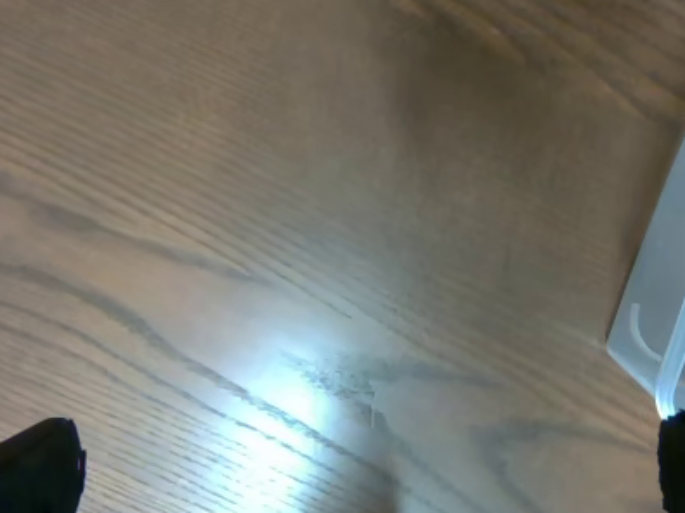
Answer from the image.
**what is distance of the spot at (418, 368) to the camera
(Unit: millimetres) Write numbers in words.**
three hundred thirty-nine millimetres

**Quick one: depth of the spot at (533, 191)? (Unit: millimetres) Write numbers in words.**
three hundred twenty-four millimetres

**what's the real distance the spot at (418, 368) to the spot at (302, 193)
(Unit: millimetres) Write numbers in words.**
one hundred twenty-six millimetres

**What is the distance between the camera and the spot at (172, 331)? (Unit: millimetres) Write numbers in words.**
three hundred fifty-one millimetres

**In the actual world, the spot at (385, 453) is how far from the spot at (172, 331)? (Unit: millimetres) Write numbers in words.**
one hundred forty-nine millimetres

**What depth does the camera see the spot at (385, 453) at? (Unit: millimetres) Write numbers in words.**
three hundred forty-five millimetres

